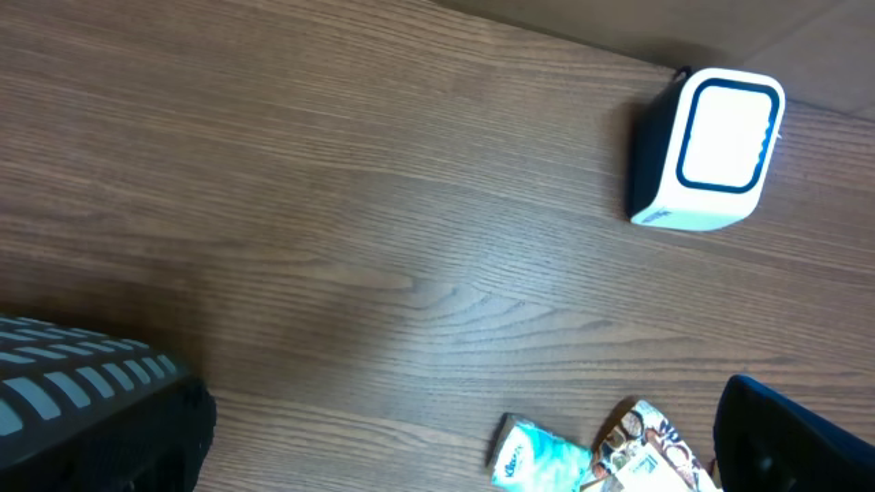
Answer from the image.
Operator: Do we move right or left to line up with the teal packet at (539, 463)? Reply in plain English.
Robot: For the teal packet at (539, 463), it's right.
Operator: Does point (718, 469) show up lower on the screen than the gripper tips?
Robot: Yes.
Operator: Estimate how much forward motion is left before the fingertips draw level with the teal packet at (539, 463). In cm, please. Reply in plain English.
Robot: 17.6 centimetres along the approach axis.
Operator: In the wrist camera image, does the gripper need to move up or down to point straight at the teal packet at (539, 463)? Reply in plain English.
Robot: Down, in its own frame.
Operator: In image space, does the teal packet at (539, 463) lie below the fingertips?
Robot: Yes.
